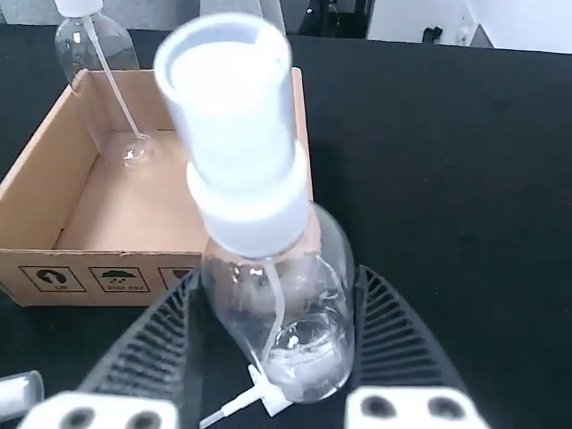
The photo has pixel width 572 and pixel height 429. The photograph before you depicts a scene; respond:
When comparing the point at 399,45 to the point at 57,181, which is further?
the point at 399,45

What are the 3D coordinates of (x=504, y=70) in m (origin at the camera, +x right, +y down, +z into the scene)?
(0.183, -0.114, 0.334)

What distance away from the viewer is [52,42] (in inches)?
14.82

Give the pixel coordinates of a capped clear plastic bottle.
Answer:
[259,259]

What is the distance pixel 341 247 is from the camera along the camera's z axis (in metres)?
0.112

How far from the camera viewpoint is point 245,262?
3.90 inches

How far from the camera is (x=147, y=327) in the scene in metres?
0.095

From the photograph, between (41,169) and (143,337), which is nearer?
(143,337)

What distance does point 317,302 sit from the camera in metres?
0.108

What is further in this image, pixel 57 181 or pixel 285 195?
pixel 57 181

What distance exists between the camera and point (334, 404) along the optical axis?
18.2 centimetres

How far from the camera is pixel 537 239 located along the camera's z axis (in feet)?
0.766

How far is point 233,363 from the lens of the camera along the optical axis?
0.193 meters

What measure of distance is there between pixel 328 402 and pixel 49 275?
141mm

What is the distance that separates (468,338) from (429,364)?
0.132m

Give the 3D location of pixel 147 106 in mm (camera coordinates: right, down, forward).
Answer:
(-87, -67, 264)

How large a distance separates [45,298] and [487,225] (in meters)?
0.246

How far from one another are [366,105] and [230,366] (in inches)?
8.40
